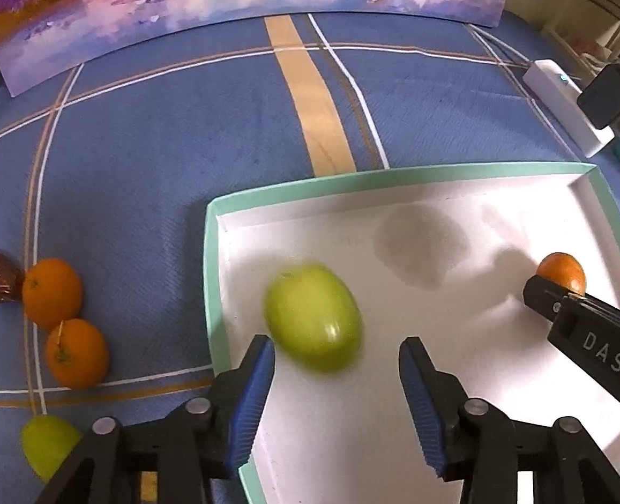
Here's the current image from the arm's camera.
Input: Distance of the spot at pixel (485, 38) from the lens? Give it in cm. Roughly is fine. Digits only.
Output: 29
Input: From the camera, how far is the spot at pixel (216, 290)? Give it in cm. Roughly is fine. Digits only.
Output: 13
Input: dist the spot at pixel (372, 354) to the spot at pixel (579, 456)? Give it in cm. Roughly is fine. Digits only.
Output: 11
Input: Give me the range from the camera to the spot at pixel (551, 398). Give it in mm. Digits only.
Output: 144
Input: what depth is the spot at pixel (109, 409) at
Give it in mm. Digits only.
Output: 132
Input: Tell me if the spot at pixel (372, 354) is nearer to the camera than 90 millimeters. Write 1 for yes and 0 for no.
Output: 0
